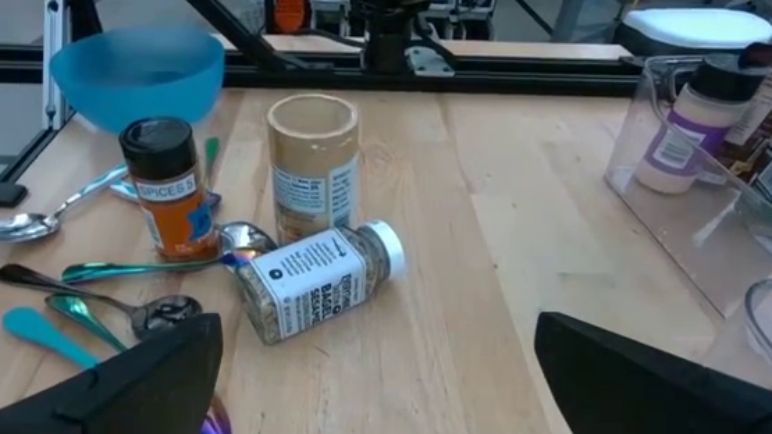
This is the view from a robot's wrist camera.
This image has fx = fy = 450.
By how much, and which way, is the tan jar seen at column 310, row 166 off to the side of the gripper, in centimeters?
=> Left by 2.5 cm.
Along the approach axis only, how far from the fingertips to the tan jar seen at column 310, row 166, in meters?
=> 0.180 m.
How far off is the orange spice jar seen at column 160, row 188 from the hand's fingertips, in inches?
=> 8.5 in.
